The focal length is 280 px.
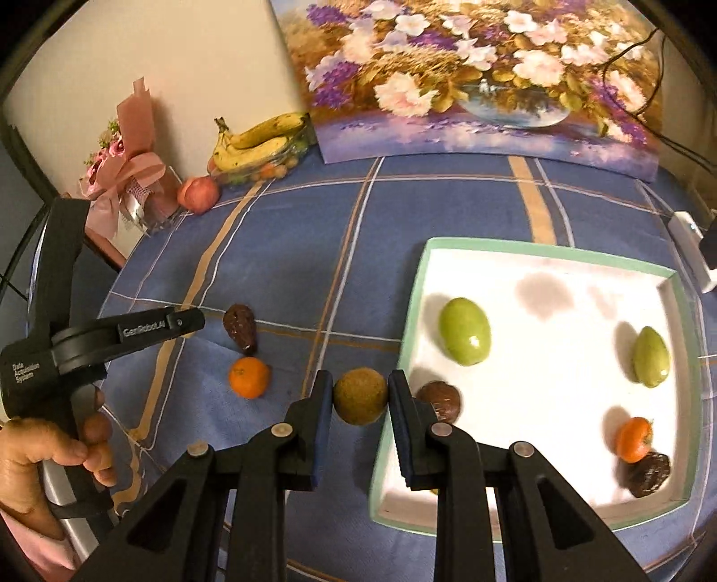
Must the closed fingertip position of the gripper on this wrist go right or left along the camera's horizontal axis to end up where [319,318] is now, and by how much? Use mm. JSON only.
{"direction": "left", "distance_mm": 38}

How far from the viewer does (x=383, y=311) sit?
24.9 cm

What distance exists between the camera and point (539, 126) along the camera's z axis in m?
0.261

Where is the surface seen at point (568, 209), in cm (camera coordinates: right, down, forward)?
(24.8, -11.5, 23.6)

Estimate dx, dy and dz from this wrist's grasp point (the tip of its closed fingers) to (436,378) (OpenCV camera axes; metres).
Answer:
(0.061, 0.019, 0.073)

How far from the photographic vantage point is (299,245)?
12.80 inches

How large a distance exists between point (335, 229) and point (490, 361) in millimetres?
225

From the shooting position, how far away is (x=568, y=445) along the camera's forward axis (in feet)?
0.464

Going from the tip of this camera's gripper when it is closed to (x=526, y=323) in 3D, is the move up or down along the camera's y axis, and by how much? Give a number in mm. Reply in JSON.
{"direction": "up", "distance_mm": 23}

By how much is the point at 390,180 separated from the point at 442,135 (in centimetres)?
11.2

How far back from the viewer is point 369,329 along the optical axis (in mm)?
245

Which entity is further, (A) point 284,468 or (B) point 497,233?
(B) point 497,233

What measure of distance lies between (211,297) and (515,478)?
36.8 centimetres

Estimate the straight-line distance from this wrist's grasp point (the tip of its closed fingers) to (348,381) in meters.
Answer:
0.018

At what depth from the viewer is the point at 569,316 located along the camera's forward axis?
0.620 ft

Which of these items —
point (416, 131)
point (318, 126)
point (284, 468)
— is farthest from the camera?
point (318, 126)

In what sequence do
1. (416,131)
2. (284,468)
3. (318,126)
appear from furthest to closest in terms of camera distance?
1. (318,126)
2. (416,131)
3. (284,468)

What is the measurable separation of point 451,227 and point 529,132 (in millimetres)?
220

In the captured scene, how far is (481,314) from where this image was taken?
0.184 meters

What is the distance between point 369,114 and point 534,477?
437 mm

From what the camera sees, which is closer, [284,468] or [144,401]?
[284,468]

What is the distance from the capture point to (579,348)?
173 mm

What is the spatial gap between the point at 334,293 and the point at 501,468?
0.231 m

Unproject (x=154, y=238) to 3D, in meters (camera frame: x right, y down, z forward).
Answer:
(-0.493, -0.168, 0.520)

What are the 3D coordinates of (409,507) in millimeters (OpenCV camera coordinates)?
(38, 145, 159)

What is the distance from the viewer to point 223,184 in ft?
1.583

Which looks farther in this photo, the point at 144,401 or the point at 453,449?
the point at 144,401
